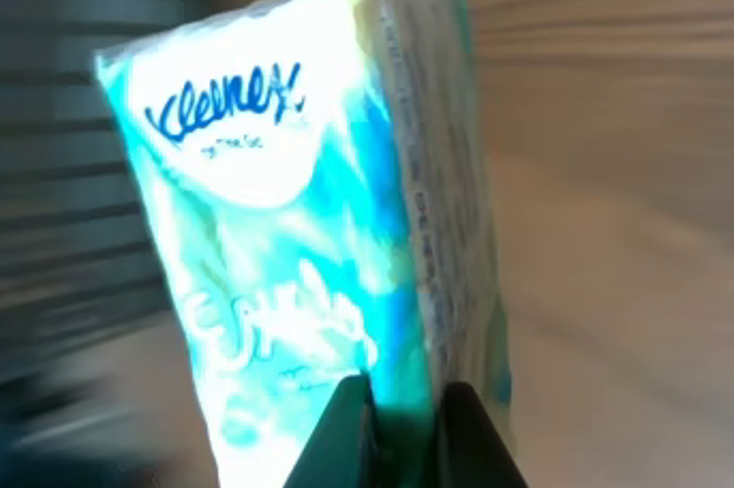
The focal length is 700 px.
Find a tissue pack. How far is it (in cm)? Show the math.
Location: (322, 210)
Edges: (270, 0), (404, 454)
Apparent span = sqrt((404 - 270)^2 + (454 - 0)^2) = 473 px
True span ≈ 5.6 cm
Distance from the camera = focal length * true span / apparent span = 700 * 5.6 / 473 = 8.3 cm
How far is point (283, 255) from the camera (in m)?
0.089
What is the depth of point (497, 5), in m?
0.378
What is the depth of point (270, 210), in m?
0.088
